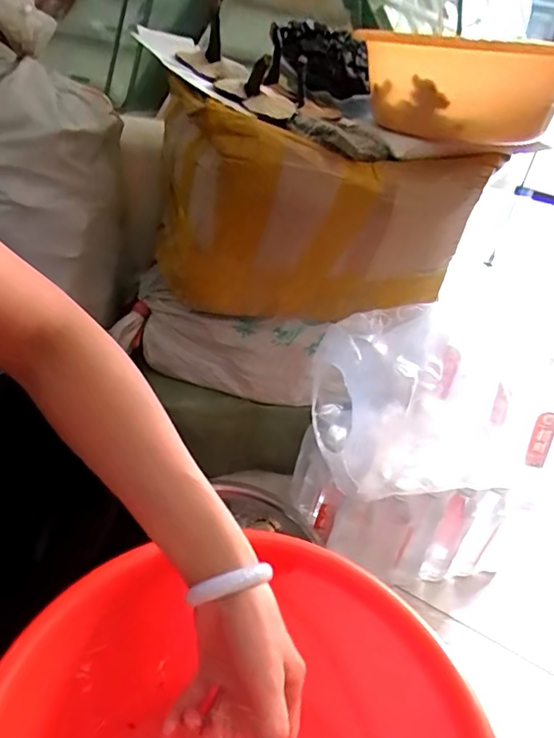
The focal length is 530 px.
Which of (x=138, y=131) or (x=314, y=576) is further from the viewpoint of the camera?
(x=138, y=131)

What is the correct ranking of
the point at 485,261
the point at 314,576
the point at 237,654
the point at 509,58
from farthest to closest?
the point at 485,261 > the point at 509,58 > the point at 314,576 > the point at 237,654

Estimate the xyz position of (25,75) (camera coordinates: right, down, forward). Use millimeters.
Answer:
(-346, -403, 733)

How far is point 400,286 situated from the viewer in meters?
0.83

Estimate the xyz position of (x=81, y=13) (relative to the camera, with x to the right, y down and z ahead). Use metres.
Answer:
(-0.425, -0.773, 1.159)

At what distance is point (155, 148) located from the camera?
3.366ft

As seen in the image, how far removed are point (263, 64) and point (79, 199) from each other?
0.32 m

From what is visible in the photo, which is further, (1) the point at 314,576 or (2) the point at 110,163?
(2) the point at 110,163

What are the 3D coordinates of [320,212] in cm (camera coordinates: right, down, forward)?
(5.7, -20.4, 69.6)

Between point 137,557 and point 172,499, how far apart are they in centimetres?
14.8

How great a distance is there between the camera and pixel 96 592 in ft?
1.44

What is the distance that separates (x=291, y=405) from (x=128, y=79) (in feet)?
2.22

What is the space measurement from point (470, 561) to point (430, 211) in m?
0.58

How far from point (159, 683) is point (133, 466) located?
318mm

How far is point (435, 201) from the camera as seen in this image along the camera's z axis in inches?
29.71

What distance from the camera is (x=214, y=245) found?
2.513 ft

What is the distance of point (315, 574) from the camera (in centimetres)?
49.6

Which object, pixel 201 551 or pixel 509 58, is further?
pixel 509 58

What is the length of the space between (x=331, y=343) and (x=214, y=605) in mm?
491

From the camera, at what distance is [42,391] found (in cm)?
36.1

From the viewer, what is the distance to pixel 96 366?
358 mm

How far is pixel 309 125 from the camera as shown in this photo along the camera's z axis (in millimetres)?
734

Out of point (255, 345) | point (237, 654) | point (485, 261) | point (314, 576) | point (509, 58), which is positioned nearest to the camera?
point (237, 654)
